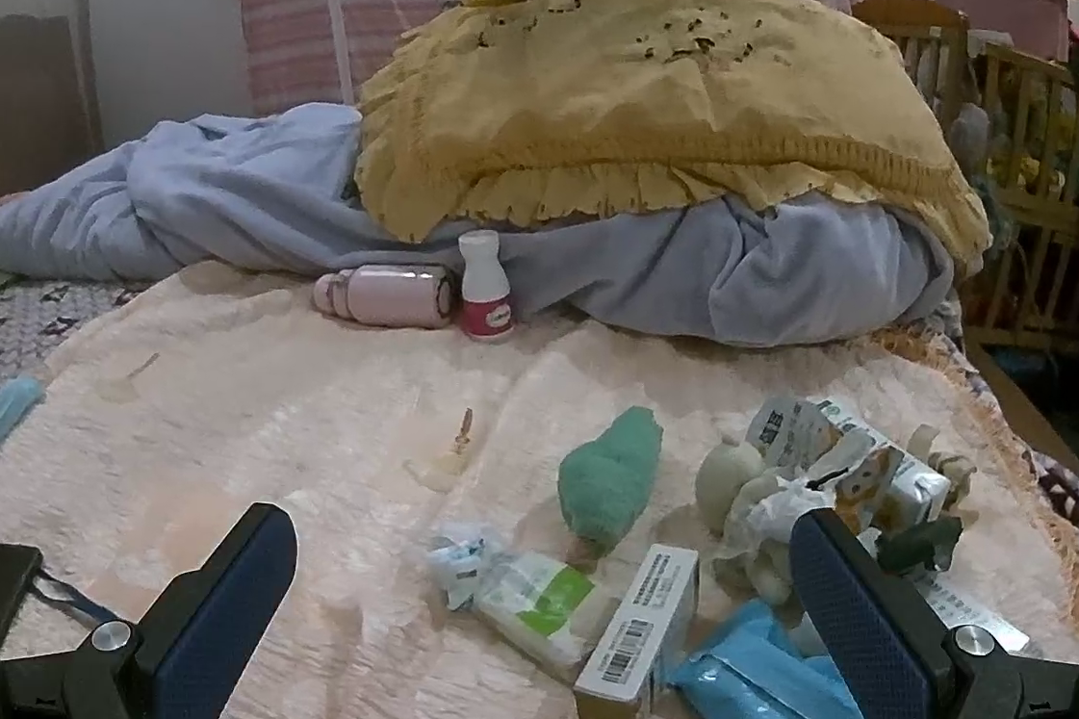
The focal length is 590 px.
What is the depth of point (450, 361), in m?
0.563
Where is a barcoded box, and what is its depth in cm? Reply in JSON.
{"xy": [636, 648], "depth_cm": 24.0}
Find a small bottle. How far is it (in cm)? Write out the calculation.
Position in the image: (485, 300)
Opposite edges: (486, 231), (486, 338)
Apparent span = 338 - 231 = 107 px
True span ~ 10.8 cm
Depth = focal length * true span / apparent span = 590 * 10.8 / 107 = 59.6 cm
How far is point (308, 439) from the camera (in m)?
0.460
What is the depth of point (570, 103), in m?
0.534
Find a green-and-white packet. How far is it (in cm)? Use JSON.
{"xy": [537, 601], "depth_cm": 30.7}
